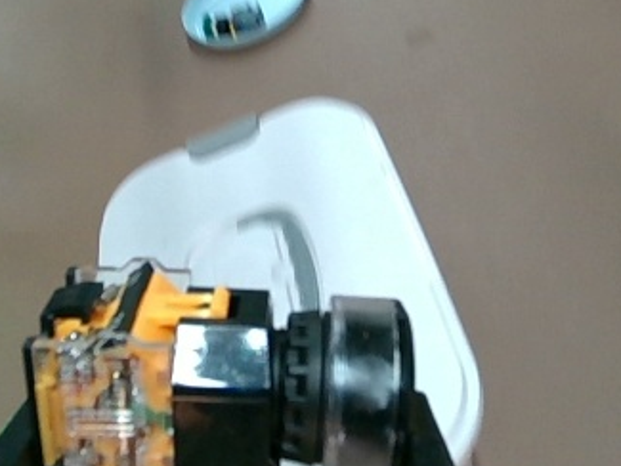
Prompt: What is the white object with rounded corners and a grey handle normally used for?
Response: Covering or closing a container

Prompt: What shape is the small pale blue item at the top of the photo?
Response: It is oval with a smooth, rounded edge.

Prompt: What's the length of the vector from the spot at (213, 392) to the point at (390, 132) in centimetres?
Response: about 67.5 cm

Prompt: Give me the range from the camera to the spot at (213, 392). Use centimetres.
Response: about 12.6 cm

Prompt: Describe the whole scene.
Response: A device with a black body, a clear and orange housing and a wide round end is in the foreground. Behind it, a white container lid with rounded corners and grey parts rests on a plain brown surface. A small light blue item with something dark on it is at the top edge.

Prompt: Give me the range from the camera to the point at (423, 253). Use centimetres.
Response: about 48.7 cm

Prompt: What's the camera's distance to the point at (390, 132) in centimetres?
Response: about 78.0 cm

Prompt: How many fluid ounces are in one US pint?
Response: 16 fluid ounces

